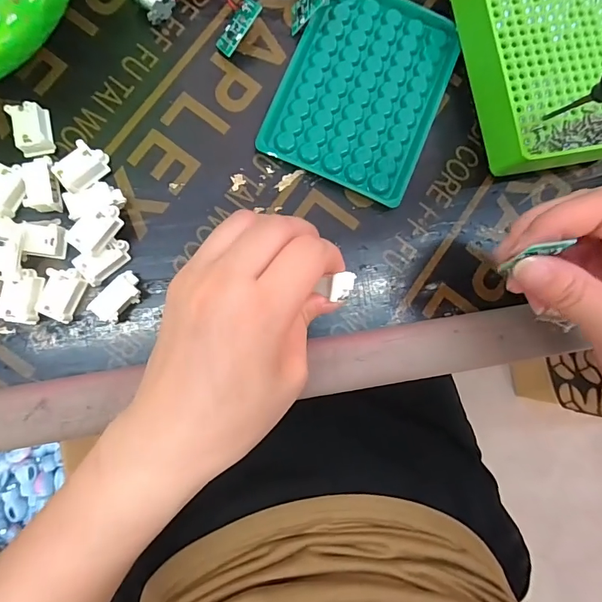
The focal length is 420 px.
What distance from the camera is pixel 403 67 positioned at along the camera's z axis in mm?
264

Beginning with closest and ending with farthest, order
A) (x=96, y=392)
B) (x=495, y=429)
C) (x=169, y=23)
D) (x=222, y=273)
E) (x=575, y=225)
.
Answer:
1. (x=222, y=273)
2. (x=575, y=225)
3. (x=96, y=392)
4. (x=169, y=23)
5. (x=495, y=429)

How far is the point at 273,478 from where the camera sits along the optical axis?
312 millimetres

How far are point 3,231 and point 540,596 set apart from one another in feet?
4.070

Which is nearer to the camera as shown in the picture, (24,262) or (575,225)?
(575,225)

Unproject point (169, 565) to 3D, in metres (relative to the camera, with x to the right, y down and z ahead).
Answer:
(-0.096, 0.193, 0.305)

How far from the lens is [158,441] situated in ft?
0.570

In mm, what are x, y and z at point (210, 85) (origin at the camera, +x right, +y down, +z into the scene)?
(-56, -132, 250)

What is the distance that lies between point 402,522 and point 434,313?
0.151 metres

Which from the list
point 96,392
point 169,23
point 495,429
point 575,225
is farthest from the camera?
point 495,429

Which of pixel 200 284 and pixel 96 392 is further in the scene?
pixel 96 392

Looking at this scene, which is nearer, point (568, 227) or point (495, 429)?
point (568, 227)

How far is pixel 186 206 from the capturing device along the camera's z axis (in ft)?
0.803

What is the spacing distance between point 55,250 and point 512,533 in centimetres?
39.9

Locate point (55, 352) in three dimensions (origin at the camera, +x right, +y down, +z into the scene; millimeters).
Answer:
(-137, 29, 227)

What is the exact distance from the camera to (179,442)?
0.171 m

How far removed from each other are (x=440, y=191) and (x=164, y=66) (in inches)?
7.37

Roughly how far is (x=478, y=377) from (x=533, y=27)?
89.3 cm

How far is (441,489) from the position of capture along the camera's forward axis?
322 mm

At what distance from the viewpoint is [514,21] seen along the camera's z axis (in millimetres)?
265

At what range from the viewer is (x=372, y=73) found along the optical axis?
261 millimetres

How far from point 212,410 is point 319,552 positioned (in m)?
0.169

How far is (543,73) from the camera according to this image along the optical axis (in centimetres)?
26.5
